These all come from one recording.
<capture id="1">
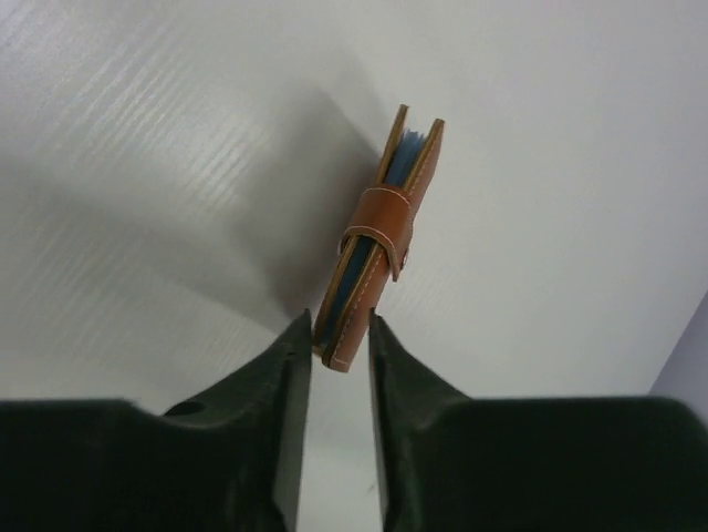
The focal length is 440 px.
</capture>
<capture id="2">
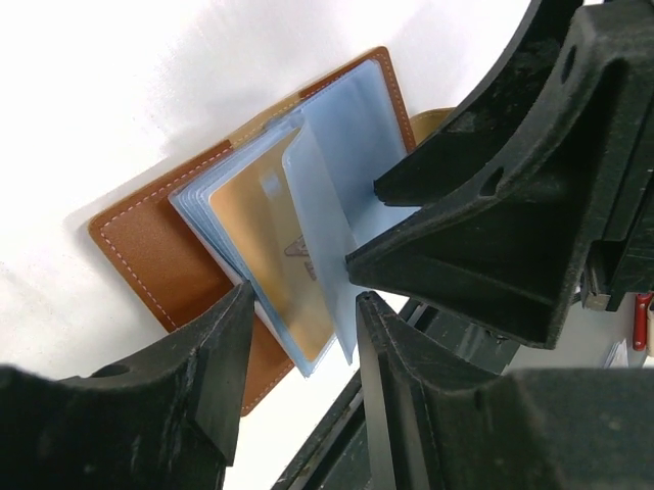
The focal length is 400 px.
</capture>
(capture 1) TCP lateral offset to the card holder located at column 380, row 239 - Right by 16 mm.
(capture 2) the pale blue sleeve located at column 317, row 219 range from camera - 163 mm.
